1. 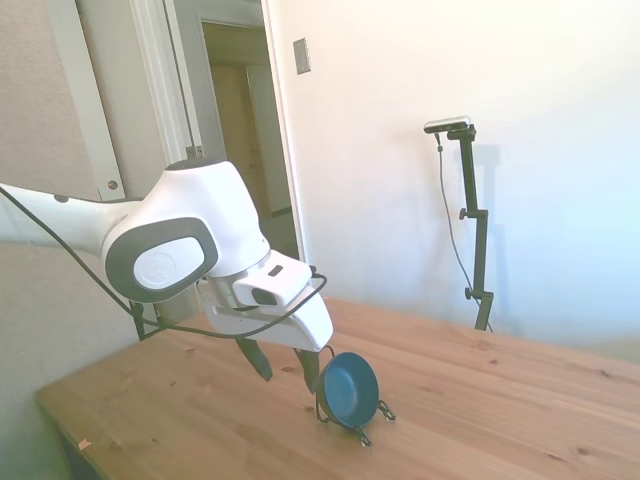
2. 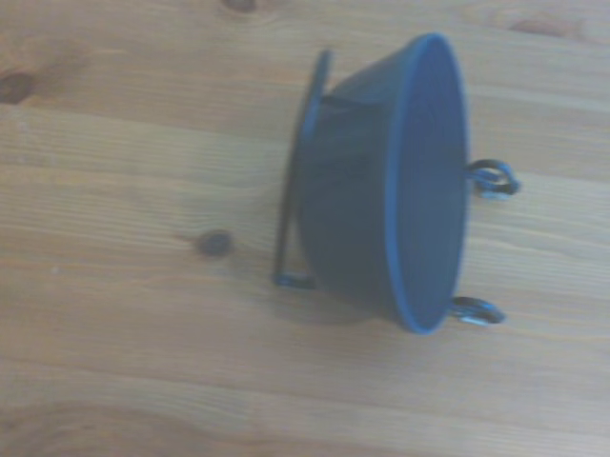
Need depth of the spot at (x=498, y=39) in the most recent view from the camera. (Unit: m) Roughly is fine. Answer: 0.36 m
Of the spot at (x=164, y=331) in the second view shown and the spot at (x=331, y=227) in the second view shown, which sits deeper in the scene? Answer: The spot at (x=164, y=331) in the second view shown
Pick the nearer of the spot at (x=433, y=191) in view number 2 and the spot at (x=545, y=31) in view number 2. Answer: The spot at (x=433, y=191) in view number 2
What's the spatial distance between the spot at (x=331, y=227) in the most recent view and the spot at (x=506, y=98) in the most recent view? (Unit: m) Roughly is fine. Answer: 0.18 m
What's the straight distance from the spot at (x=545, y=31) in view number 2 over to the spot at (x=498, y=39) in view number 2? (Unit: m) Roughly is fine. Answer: 0.03 m
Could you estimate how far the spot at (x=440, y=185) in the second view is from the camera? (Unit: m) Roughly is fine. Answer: 0.31 m
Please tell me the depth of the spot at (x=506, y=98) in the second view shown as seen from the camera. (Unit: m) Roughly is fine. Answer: 0.35 m
